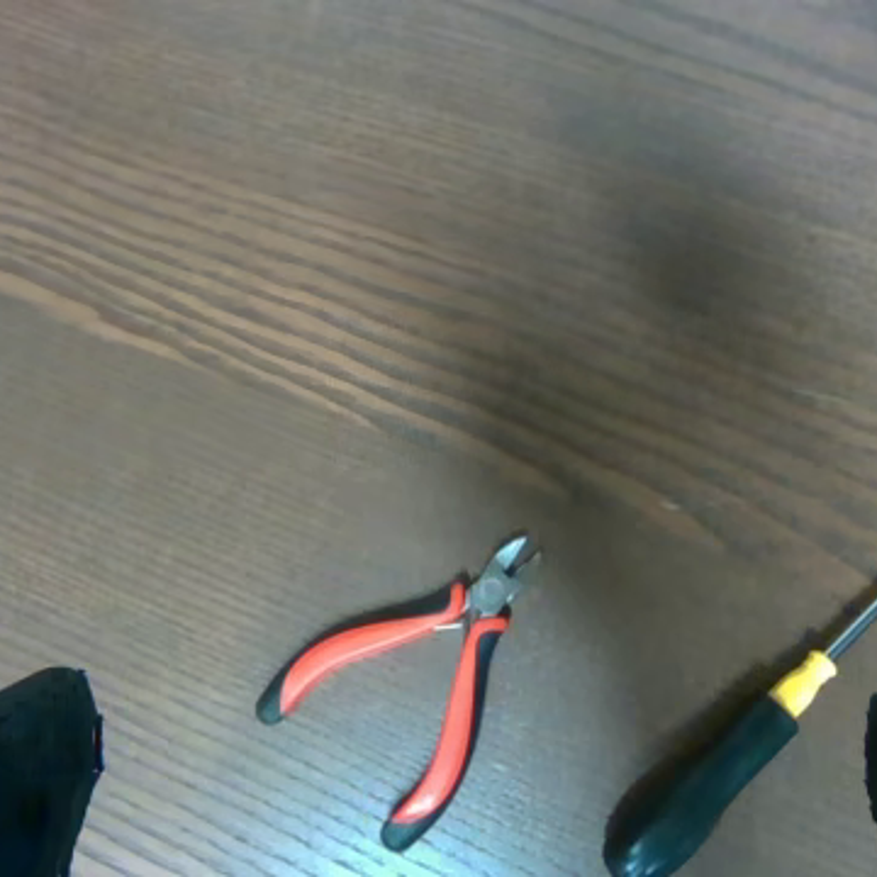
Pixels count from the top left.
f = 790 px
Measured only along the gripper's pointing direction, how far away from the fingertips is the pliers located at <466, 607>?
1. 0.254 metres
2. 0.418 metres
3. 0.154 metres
3.
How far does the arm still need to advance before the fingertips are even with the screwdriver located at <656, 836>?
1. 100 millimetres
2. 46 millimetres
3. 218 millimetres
1.
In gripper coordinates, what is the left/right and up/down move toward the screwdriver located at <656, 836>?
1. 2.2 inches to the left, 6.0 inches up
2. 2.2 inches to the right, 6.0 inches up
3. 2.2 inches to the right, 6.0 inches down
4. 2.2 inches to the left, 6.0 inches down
3.
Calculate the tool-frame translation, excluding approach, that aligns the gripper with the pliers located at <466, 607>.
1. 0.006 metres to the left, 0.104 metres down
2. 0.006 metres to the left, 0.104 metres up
1.
